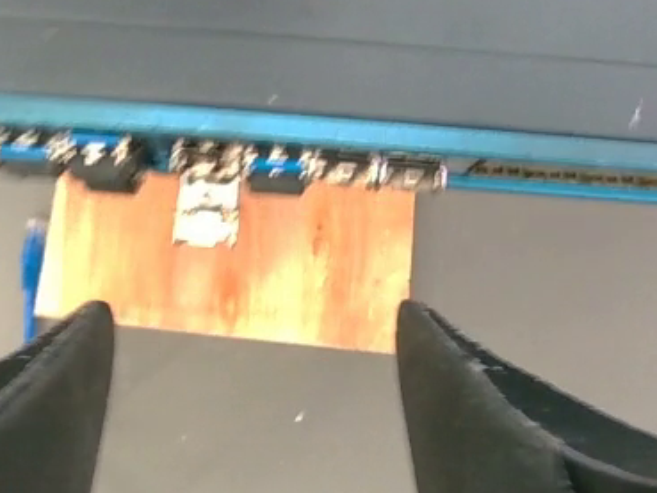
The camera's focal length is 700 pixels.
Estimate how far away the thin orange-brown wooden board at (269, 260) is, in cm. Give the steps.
Real span: about 22.1 cm
Edge pixels: (49, 240), (408, 273)
Span in pixels = sqrt((408 - 49)^2 + (273 - 240)^2) = 361 px
Depth = focal length * real span / span in pixels = 700 * 22.1 / 361 = 42.9 cm
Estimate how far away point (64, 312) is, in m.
0.415
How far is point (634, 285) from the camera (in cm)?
44.6
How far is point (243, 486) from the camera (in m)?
0.407
